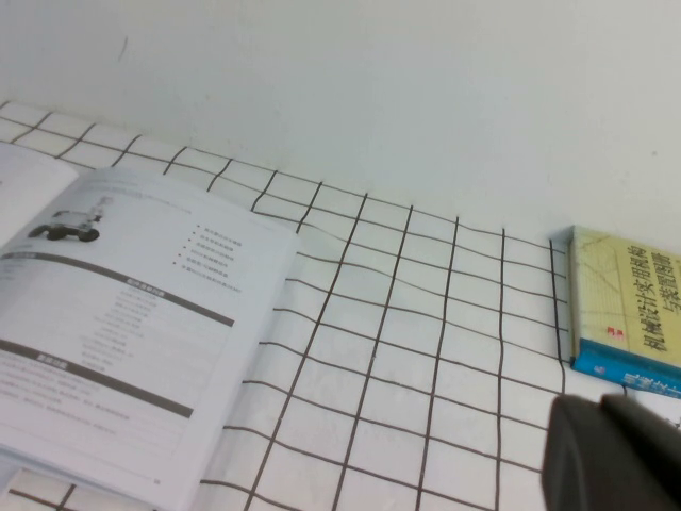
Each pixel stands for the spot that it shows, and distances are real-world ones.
**Between the point at (x=263, y=191) and the point at (x=197, y=168), how far is it?**
~2.7 inches

**Between the point at (x=136, y=296) and the point at (x=216, y=359), how far is it?**
~2.9 inches

**Between the point at (x=36, y=437) and the point at (x=97, y=52), how far is it?**
~15.6 inches

**More than 20 inches between the camera and the point at (x=263, y=191)?**
Yes.

**which one closer to camera, the point at (x=197, y=168) or the point at (x=216, y=359)?**
The point at (x=216, y=359), it seems.

**What distance is the point at (x=97, y=52) from the camera at?**
It's 24.2 inches away.

**Camera distance of the point at (x=291, y=381)?**
Around 17.4 inches.

**Say the depth of the point at (x=136, y=296).**
The depth is 17.9 inches.

